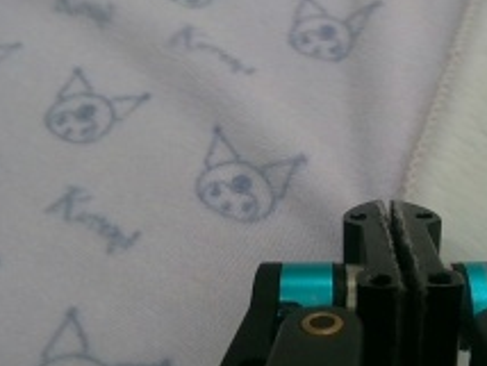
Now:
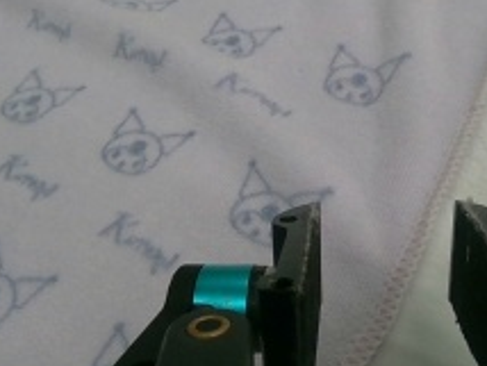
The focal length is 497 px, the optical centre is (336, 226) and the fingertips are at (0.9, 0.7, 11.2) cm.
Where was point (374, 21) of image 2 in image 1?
out of view
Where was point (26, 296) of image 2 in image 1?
out of view
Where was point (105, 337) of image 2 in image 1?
[56, 324]
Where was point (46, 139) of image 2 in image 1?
out of view
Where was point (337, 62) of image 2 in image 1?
[303, 12]
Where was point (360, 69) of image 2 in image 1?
[328, 20]
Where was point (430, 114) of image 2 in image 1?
[404, 69]
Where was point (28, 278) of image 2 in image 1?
out of view
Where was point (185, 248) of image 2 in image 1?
[147, 225]
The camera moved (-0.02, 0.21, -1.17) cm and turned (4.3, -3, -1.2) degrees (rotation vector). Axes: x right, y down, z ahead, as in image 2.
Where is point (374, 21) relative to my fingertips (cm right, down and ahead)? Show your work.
Same point in image 1: out of view, so can't triangulate
Depth by eye: about 18.5 cm
Right of the camera = (x - centre x) * depth / focal length = (374 - 336) * 18.5 / 497 = 1.4 cm
Down from the camera = (y - centre y) * depth / focal length = (21 - 226) * 18.5 / 497 = -7.6 cm
From the fingertips = (right, down, depth) - fingertips = (1.4, -7.6, 18.5) - (0.9, 0.7, 11.2) = (0.5, -8.3, 7.3) cm
Between the fingers? no
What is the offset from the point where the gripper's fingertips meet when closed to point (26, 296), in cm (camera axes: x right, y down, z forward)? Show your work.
Same point in image 1: out of view, so can't triangulate
Depth by eye: about 13.9 cm
Right of the camera = (x - centre x) * depth / focal length = (26 - 336) * 13.9 / 497 = -8.7 cm
Down from the camera = (y - centre y) * depth / focal length = (296 - 226) * 13.9 / 497 = 2.0 cm
From the fingertips = (right, down, depth) - fingertips = (-8.7, 2.0, 13.9) - (0.9, 0.7, 11.2) = (-9.6, 1.3, 2.7) cm
Between the fingers? no
